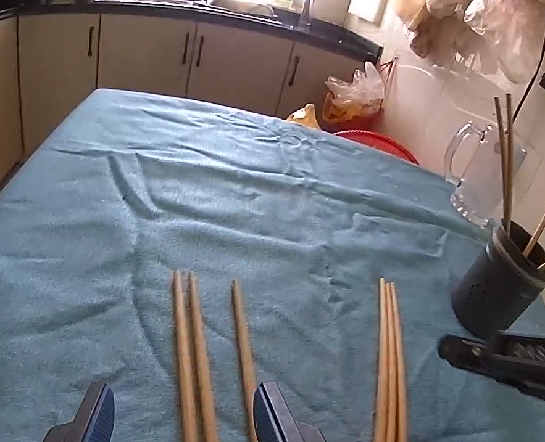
The spot at pixel (68, 4) is farther from the camera than the spot at pixel (279, 265) by 83.8 cm.
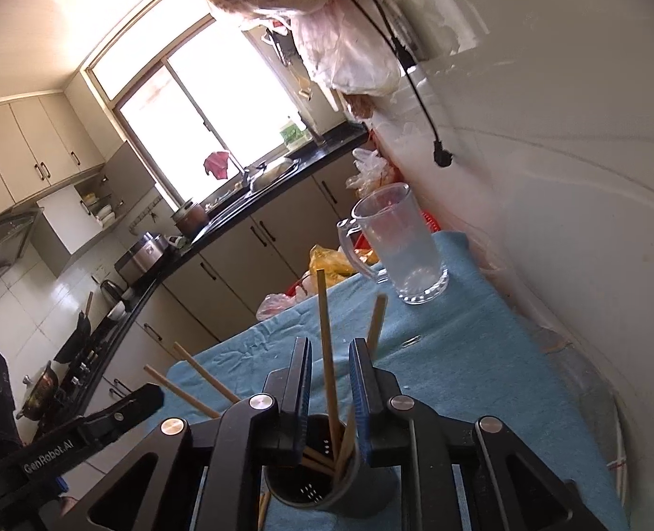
The spot at pixel (395, 276) is farther from the camera than the spot at pixel (383, 438) by 32.8 cm.
